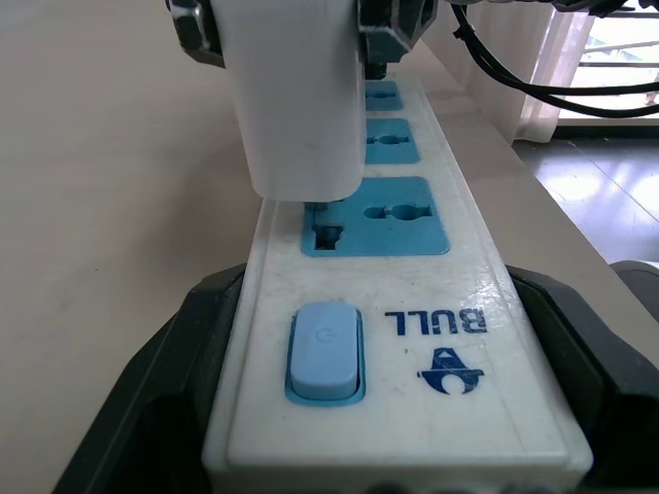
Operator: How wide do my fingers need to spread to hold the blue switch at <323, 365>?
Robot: 1.1 cm
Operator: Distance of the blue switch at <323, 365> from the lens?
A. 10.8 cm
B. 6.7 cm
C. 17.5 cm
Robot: B
